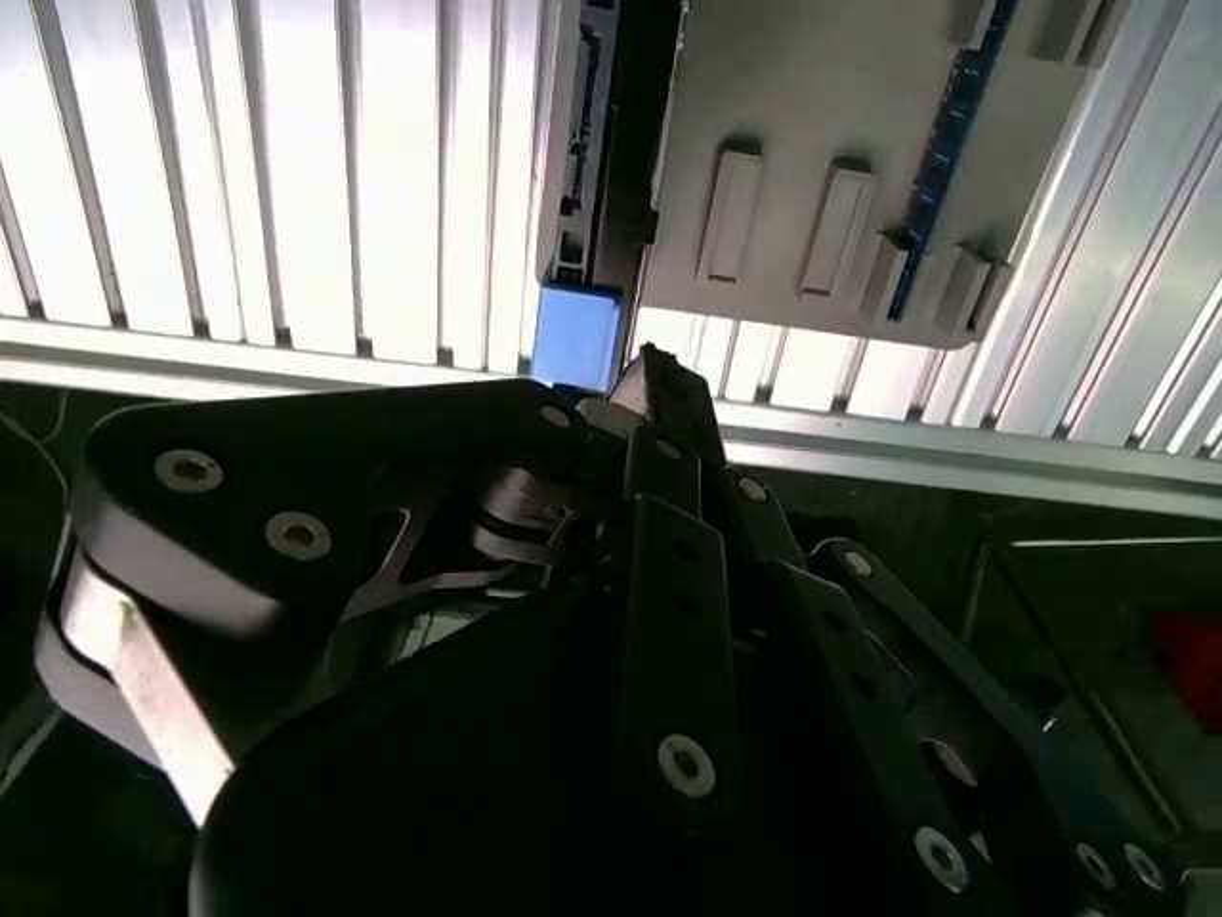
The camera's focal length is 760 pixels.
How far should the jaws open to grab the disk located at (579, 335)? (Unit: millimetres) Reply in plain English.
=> For the disk located at (579, 335), the width is 22 millimetres.
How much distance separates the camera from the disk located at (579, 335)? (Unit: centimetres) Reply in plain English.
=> The disk located at (579, 335) lies at roughly 19.4 centimetres from the camera.
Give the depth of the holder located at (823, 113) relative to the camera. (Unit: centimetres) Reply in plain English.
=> Seen from the camera, the holder located at (823, 113) lies at a depth of 30.1 centimetres.
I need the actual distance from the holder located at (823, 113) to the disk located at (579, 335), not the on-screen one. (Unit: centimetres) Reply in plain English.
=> Straight-line distance, the holder located at (823, 113) to the disk located at (579, 335): 17.7 centimetres.
